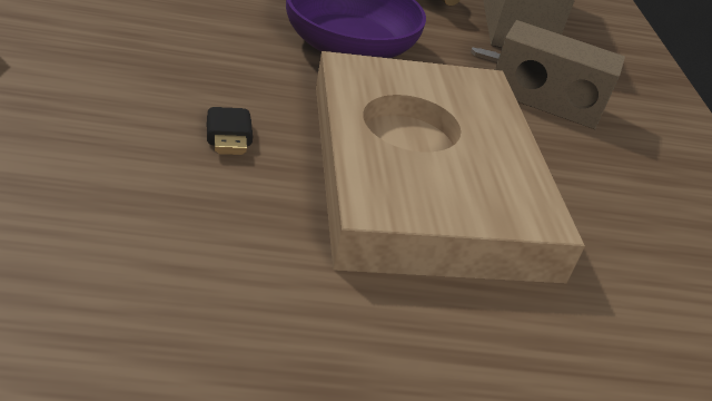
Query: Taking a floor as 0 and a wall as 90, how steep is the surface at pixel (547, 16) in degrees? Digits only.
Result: 90
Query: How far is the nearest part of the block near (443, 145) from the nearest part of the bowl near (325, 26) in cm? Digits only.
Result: 1
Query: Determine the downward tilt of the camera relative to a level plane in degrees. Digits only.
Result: 39
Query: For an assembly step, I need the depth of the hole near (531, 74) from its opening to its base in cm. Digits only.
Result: 2
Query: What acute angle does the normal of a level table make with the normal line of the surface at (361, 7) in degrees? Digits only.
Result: 45
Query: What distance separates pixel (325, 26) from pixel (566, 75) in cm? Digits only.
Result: 14
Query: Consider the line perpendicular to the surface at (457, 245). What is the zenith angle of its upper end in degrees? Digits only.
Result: 90
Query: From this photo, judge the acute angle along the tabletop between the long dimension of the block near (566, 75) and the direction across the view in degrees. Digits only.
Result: 23
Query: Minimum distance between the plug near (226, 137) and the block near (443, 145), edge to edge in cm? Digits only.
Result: 3
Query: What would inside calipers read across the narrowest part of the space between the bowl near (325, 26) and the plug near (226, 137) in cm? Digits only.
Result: 7
